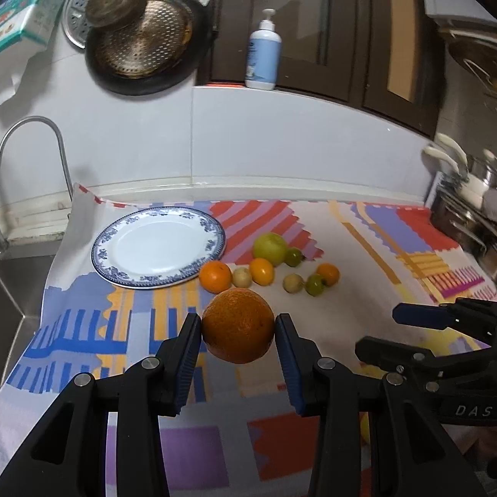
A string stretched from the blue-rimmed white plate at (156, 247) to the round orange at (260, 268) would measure 0.172 m.
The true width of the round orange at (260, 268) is 0.032 m.
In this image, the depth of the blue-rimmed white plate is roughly 0.360 m.
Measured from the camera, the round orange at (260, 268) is 0.302 m away.
